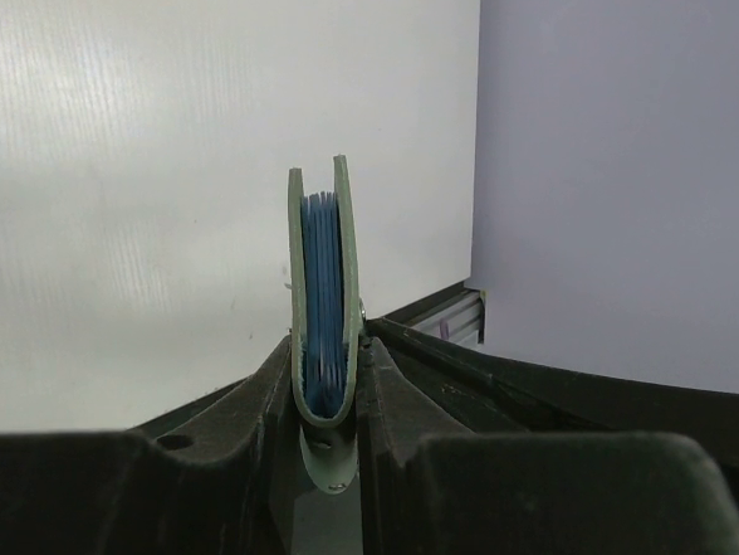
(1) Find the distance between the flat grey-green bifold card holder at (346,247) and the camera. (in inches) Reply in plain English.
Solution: Depth: 4.7 in.
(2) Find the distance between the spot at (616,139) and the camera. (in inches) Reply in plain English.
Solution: Depth: 25.1 in.
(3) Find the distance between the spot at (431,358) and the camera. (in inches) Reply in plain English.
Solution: Depth: 6.2 in.
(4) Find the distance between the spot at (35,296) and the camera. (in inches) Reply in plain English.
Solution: Depth: 11.4 in.
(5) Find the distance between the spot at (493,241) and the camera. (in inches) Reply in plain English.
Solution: Depth: 30.2 in.
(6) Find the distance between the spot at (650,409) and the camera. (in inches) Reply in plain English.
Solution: Depth: 5.2 in.
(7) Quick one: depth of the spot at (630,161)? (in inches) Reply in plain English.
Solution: The spot at (630,161) sits about 25.0 in away.
